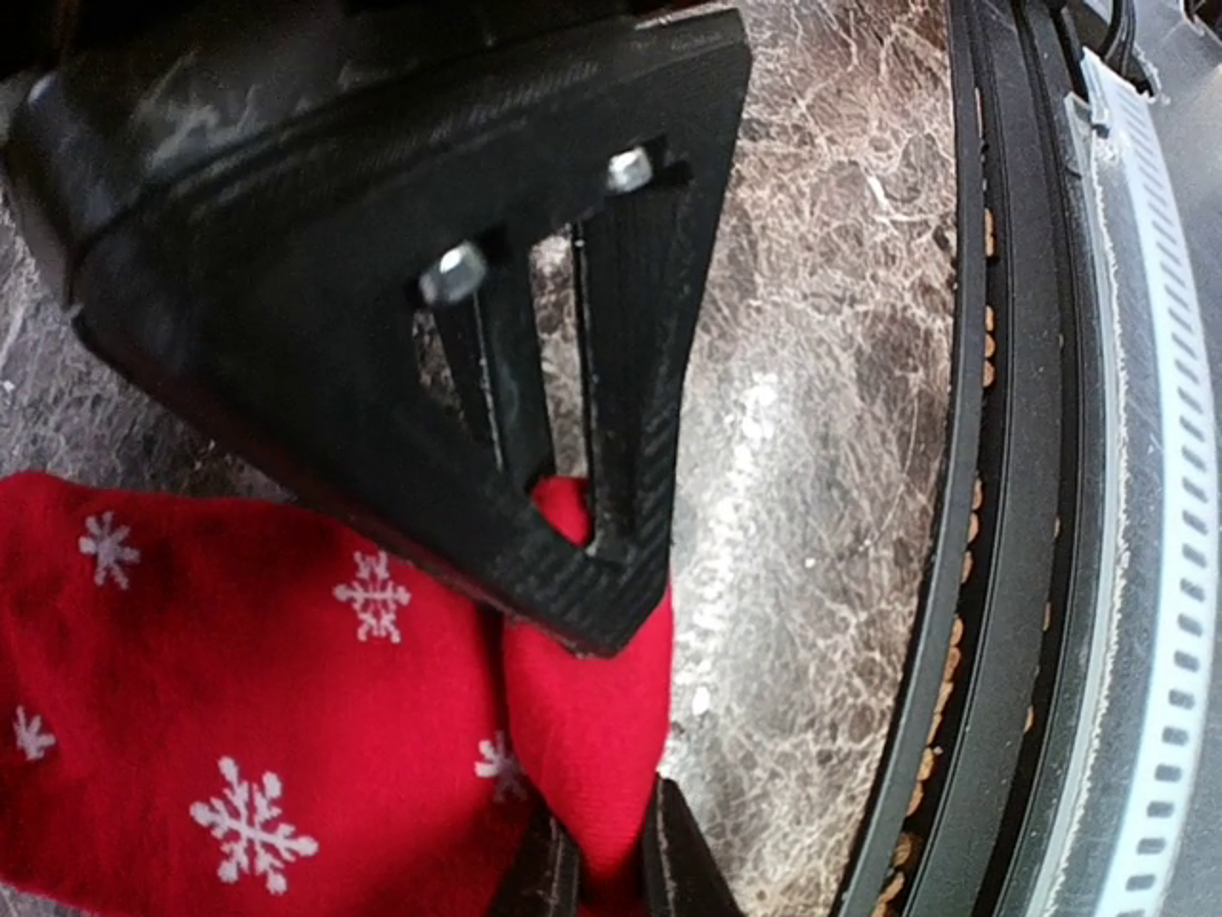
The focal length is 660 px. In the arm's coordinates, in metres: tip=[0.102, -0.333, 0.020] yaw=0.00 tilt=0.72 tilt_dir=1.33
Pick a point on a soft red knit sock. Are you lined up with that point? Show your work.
Soft red knit sock: at (264, 721)
Spot straight below the gripper: (609, 802)
Error right in the image ≈ -0.055 m
Error up in the image ≈ 0.011 m
Image right, in the arm's axes = (cos(yaw), sin(yaw)) = (cos(0.00), sin(0.00)) = (1.000, 0.000)
Image up, in the arm's axes = (-sin(yaw), cos(yaw)) = (0.000, 1.000)
Move = error right × image right + error up × image up = -0.055 × (1.000, 0.000) + 0.011 × (0.000, 1.000) = (-0.055, 0.011) m
Goal = tip + move = (0.102, -0.333) + (-0.055, 0.011) = (0.047, -0.322) m
Distance to move = √((-0.055)² + 0.011²) = 0.056 m
Lined up (within 0.02 m)? 0.056 ≥ 0.02, so no
